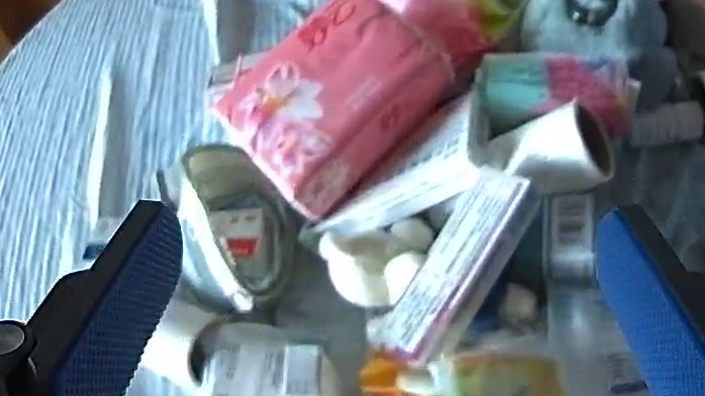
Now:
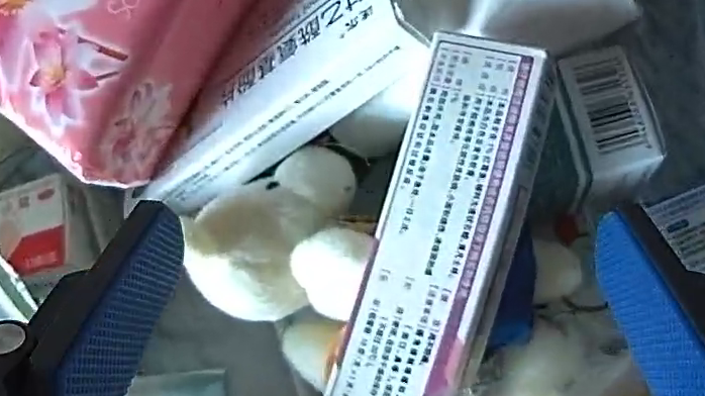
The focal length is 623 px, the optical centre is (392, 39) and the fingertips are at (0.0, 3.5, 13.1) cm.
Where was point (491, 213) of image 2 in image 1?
[480, 253]
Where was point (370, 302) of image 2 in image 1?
[414, 284]
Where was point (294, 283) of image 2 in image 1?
[383, 282]
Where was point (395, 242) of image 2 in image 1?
[435, 257]
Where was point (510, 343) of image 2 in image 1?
[482, 331]
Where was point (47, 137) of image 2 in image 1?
[279, 177]
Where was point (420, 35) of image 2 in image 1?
[479, 168]
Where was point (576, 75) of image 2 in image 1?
[559, 205]
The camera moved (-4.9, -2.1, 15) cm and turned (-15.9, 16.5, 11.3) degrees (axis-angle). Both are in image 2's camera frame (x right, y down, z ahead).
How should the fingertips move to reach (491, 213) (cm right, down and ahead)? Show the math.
Same point in image 1: (480, 253)
Lens distortion: too large to triangulate
Depth ~ 12.8 cm
Right of the camera = (x - centre x) * depth / focal length = (491 - 392) * 12.8 / 623 = 2.0 cm
Down from the camera = (y - centre y) * depth / focal length = (213 - 39) * 12.8 / 623 = 3.6 cm
From the fingertips = (right, down, depth) - fingertips = (2.0, 3.6, 12.8) - (0.0, 3.5, 13.1) = (2.0, 0.1, -0.3) cm
Between the fingers? maybe
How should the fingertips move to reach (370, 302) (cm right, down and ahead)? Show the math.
Same point in image 1: (414, 284)
Lens distortion: noticeable, but triangulation still works here
Corrected for the turn = (414, 284) rotated by (15.9, -16.5, -11.3) degrees = (265, 112)
Parallax in y = 112 - 302 = -190 px
Pixels from centre = 112 - 39 = 73 px
Depth = (focal length * move down - pixels from centre * move ahead) / parallax = (623 * (-2.1) - 73 * 15) / (-190) = (-1308.3 - 1095) / (-190) = -2403.3 / (-190) = 12.6 cm
Right of the camera ~ -0.5 cm
Down from the camera ~ 5.7 cm
From the fingertips = (right, down, depth) - fingertips = (-0.5, 5.7, 12.6) - (0.0, 3.5, 13.1) = (-0.5, 2.2, -0.5) cm
Between the fingers? no
